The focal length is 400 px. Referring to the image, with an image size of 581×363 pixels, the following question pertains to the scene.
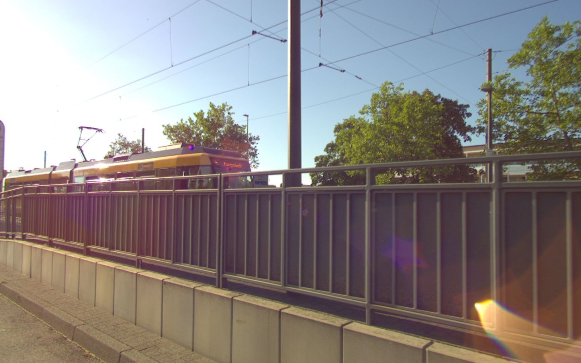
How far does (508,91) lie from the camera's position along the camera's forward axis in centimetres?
2369

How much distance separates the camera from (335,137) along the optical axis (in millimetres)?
34237

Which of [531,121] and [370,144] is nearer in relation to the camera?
[531,121]

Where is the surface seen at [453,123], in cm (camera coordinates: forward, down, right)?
(3616, -499, 1438)

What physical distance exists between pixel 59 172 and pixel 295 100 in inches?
936

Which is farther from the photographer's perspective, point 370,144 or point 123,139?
point 123,139

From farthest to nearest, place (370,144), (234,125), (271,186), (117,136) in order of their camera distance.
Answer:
(117,136) > (234,125) > (370,144) > (271,186)

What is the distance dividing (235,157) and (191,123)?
3438 cm

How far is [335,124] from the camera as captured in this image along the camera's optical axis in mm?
38915

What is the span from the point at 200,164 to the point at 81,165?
449 inches

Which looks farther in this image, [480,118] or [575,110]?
[575,110]

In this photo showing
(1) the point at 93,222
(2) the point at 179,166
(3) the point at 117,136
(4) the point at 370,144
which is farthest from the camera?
(3) the point at 117,136

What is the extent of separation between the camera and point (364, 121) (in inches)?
1249

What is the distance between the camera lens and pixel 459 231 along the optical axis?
83.5 inches

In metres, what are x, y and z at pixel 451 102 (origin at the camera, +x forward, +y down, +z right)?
(37.98, -7.16, 14.90)

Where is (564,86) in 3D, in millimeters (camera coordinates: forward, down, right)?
(23642, -5264, 15537)

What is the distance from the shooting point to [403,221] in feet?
7.56

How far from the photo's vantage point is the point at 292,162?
3.11 metres

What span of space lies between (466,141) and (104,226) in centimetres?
3753

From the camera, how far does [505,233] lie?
6.52 ft

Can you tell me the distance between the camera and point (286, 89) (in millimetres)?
3155

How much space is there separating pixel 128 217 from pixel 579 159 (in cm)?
2746

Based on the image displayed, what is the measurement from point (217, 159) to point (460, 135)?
29165 mm
